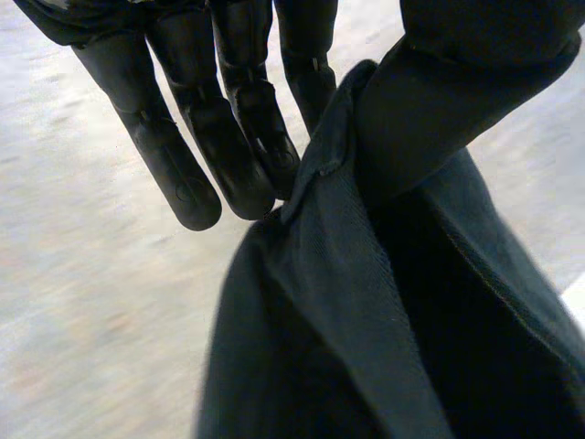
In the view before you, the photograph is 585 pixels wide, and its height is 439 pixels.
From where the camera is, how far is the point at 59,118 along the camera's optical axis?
0.628 metres

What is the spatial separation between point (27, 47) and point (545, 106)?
106.5cm

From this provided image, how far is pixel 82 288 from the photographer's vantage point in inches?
22.07

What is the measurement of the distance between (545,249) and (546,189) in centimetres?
13.0

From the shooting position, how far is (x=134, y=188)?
2.018 ft

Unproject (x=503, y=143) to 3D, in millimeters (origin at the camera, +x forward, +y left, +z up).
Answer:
(757, -446, 169)

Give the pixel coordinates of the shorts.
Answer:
(366, 320)

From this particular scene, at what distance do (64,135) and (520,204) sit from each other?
87.5cm

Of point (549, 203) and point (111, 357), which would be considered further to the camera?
point (549, 203)

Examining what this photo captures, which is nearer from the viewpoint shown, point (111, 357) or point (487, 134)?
point (111, 357)

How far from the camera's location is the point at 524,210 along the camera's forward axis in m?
0.721

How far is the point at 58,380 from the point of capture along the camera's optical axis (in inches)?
20.61

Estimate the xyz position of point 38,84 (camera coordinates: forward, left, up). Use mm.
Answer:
(637, 456, 247)

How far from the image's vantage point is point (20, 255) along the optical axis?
0.560 metres

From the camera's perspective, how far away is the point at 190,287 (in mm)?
586

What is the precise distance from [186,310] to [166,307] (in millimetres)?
30

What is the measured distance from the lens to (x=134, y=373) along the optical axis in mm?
540
